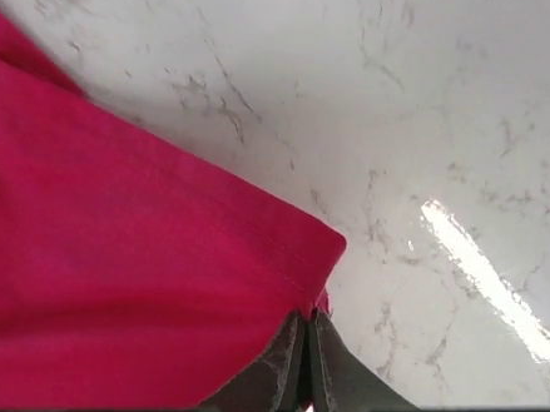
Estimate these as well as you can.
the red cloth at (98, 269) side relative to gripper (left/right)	left
